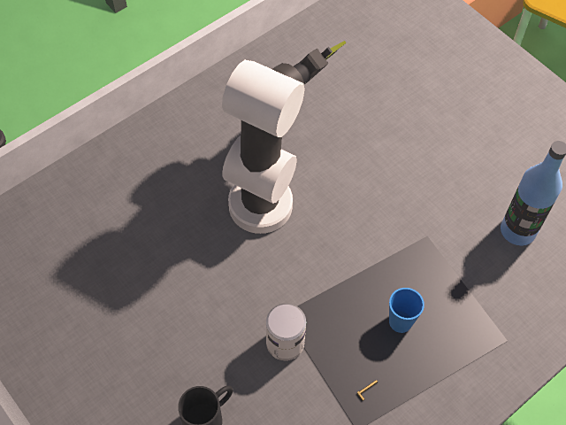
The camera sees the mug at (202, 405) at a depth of 1.61 m.
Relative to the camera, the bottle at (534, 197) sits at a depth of 1.64 m.
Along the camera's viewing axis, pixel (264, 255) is 1.78 m out.
